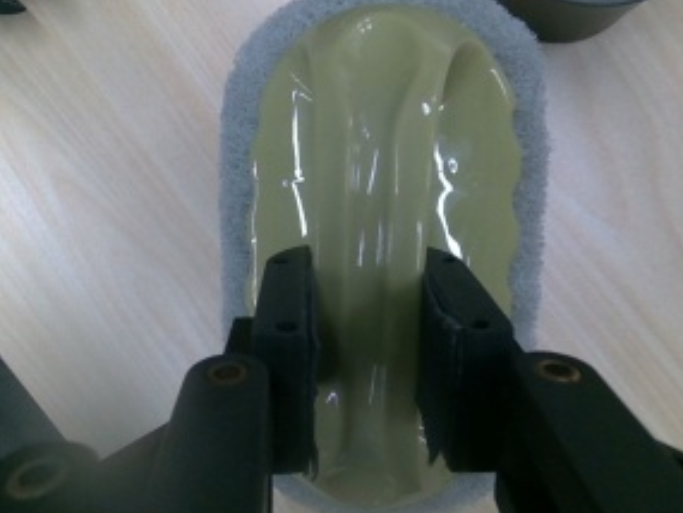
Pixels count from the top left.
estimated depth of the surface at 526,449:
7.0 cm
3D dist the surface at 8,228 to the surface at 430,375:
20.0 cm
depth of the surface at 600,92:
19.5 cm
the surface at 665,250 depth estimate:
20.3 cm
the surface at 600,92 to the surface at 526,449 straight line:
16.6 cm
